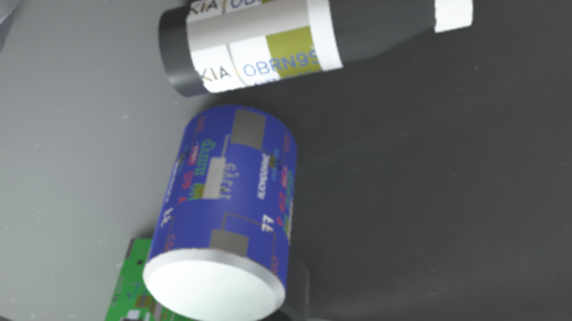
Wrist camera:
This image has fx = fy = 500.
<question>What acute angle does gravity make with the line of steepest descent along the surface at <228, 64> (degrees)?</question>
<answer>about 85°</answer>
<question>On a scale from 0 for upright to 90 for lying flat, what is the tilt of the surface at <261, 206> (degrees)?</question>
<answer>about 0°</answer>
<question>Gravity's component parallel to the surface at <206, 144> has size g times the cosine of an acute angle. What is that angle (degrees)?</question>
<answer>about 0°</answer>
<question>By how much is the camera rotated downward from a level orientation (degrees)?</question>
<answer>about 43°</answer>
